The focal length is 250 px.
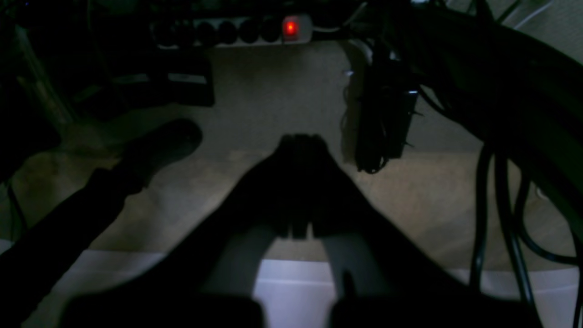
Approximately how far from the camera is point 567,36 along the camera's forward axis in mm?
277

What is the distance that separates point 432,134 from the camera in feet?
1.232
